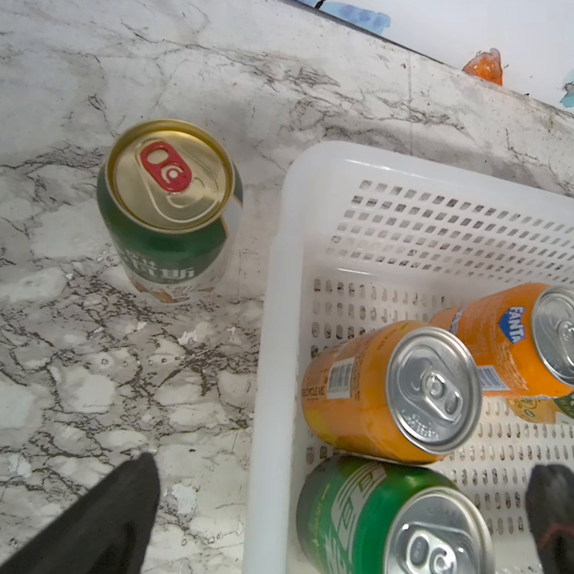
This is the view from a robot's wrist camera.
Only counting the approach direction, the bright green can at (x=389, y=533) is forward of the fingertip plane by 3.6 centimeters.
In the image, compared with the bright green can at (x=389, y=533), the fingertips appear higher.
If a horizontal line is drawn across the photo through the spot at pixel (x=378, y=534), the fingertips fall above it.
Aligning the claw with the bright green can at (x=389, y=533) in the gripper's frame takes 2.0 centimeters to the right and 8.1 centimeters down.
